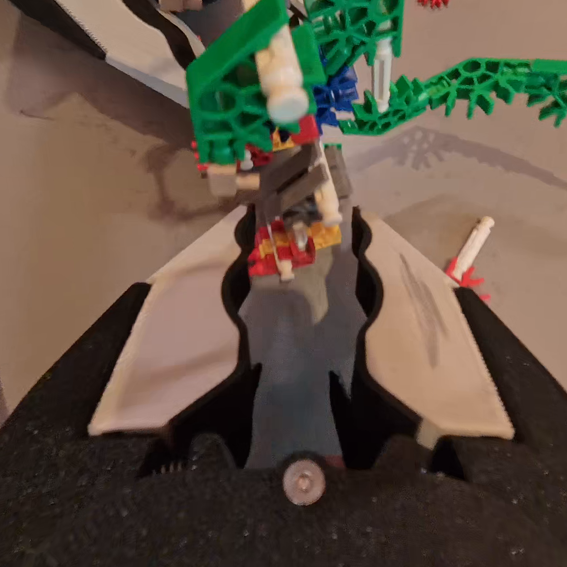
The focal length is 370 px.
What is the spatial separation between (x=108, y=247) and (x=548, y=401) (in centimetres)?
18.4

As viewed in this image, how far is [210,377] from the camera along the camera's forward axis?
74 millimetres

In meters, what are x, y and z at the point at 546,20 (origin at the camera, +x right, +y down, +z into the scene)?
(0.144, -0.145, 0.178)

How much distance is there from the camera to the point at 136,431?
6.6 cm

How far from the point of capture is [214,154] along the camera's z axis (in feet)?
0.276

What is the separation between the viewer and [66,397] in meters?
0.072

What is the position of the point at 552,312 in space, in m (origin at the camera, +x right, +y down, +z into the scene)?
(0.118, 0.012, 0.154)

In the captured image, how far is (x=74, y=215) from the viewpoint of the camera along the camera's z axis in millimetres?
190

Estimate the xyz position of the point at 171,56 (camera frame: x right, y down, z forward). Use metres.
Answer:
(-0.040, -0.083, 0.127)

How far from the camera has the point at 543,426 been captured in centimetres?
6.3

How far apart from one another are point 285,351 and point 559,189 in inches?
5.91

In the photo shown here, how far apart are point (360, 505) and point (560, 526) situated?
0.028 meters

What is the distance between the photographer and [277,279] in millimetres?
172

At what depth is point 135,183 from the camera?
0.190 m

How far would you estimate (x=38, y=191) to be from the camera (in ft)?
0.641
